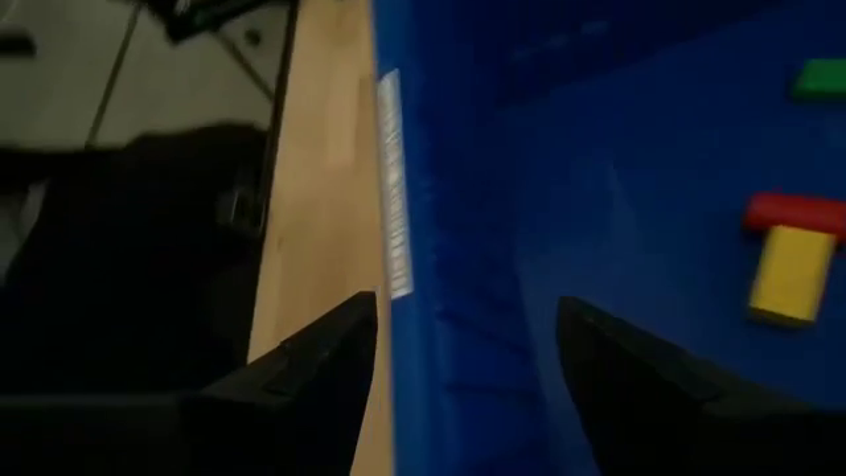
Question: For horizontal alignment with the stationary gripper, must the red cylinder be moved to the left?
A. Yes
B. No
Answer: A

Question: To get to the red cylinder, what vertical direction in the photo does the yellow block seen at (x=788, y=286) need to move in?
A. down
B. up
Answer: B

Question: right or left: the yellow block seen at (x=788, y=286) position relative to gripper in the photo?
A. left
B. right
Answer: B

